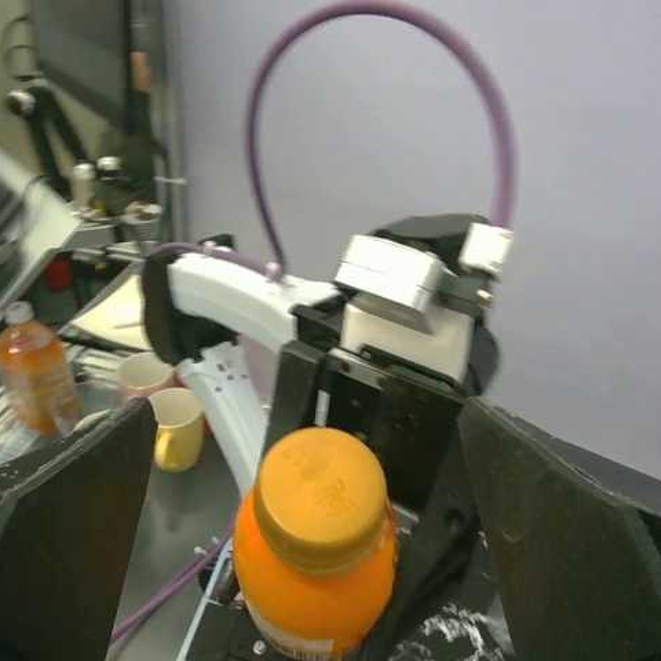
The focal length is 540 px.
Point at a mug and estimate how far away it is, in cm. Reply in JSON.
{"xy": [176, 406], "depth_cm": 75.1}
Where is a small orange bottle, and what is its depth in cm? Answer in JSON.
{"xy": [30, 361], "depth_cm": 75.5}
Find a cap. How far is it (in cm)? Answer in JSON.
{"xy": [321, 485], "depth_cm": 15.9}
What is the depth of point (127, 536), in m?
0.126
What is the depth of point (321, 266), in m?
0.766
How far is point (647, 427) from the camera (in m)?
0.777
